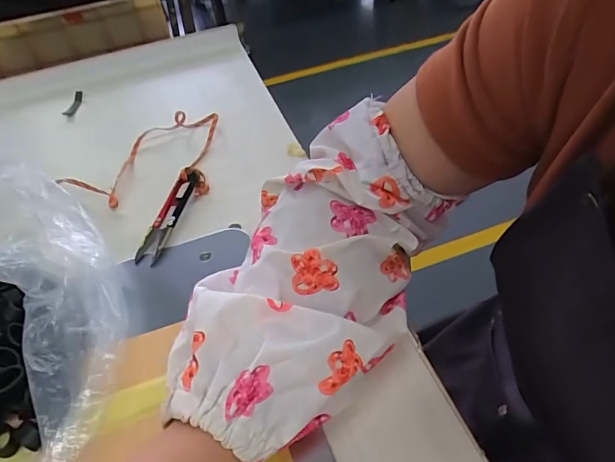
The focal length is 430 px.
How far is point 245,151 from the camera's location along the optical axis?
0.442 meters

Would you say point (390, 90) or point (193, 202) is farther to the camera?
point (390, 90)

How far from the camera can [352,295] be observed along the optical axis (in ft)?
0.859

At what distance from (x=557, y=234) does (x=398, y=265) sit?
0.357 feet

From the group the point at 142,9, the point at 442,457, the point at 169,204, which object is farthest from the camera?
the point at 142,9

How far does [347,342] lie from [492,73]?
15.7 cm

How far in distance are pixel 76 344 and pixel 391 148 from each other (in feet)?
0.759

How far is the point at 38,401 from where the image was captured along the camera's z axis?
248 mm

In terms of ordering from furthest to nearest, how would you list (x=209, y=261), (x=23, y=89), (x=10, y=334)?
(x=23, y=89) → (x=209, y=261) → (x=10, y=334)

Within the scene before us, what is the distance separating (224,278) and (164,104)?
34.9cm

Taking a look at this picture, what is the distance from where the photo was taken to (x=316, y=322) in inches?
8.90

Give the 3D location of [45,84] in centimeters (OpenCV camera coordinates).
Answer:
(-34.2, -19.1, 55.8)

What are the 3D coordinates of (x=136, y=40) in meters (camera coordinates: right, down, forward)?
(-0.824, -0.914, 2.053)

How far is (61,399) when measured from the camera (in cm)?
25.4

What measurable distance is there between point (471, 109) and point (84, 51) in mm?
1950

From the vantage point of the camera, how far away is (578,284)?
0.684 feet

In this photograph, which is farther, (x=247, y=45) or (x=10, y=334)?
(x=247, y=45)

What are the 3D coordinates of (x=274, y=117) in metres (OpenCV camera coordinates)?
(-0.038, -0.132, 0.496)

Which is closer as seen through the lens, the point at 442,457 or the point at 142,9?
the point at 442,457

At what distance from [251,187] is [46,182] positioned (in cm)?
17.0

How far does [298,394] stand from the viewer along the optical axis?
0.700ft

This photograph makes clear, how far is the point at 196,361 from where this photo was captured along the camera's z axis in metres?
0.213

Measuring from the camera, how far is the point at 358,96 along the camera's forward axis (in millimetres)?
2368
